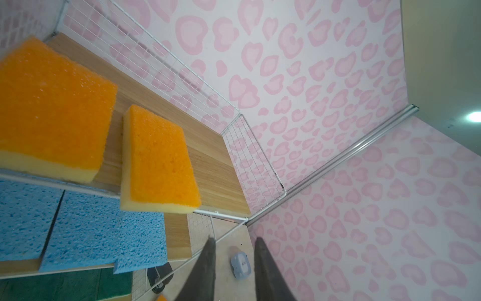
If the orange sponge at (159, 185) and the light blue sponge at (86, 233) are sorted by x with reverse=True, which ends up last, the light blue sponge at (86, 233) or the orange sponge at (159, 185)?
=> the light blue sponge
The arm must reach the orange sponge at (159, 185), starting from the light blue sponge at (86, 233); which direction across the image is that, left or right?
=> right
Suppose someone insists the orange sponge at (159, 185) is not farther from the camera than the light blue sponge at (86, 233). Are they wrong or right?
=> right
